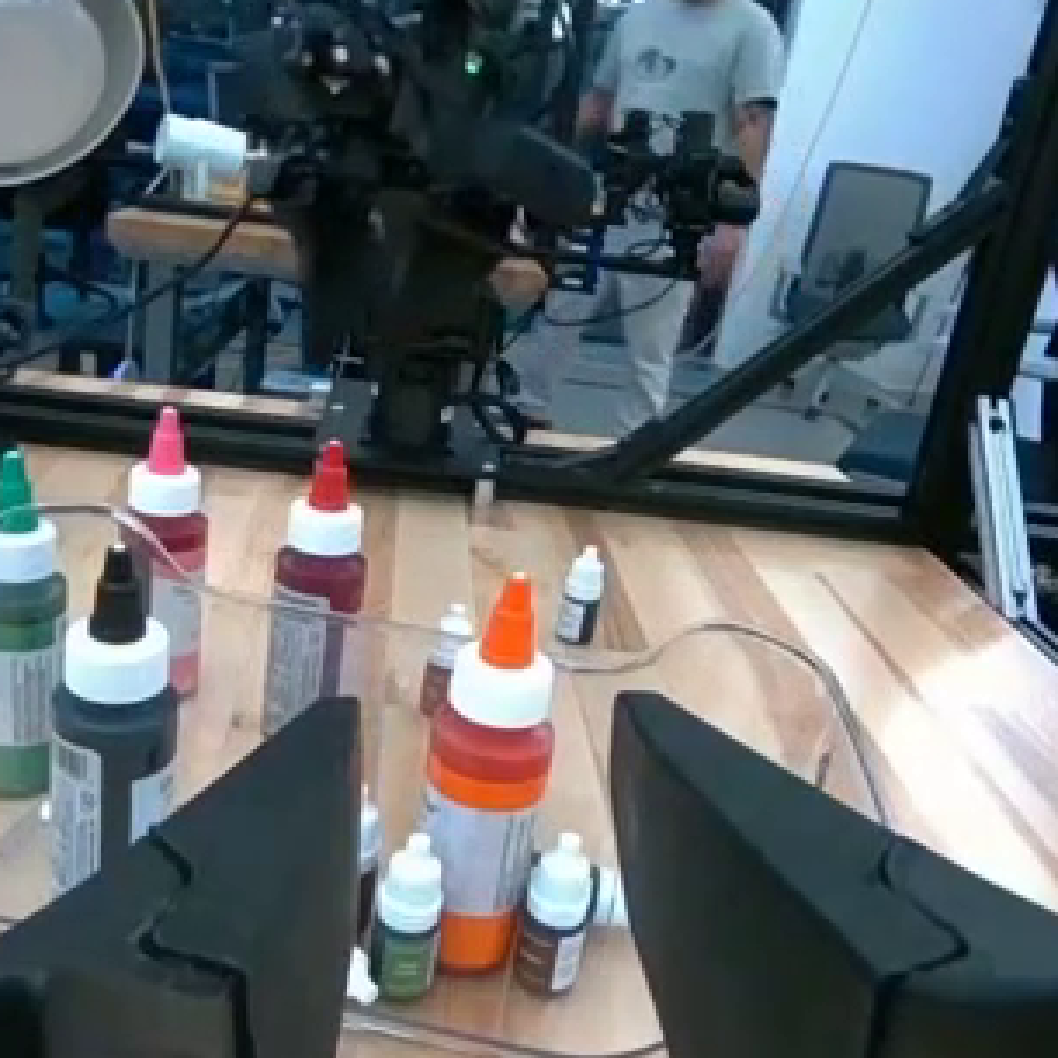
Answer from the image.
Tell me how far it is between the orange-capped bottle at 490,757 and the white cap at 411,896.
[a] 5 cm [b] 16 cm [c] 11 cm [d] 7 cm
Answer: [a]
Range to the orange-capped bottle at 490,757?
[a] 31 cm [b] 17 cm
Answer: [a]
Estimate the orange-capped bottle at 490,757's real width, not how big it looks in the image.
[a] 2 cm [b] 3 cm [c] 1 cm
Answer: [b]
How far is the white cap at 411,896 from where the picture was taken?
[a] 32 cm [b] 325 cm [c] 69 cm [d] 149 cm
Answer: [a]
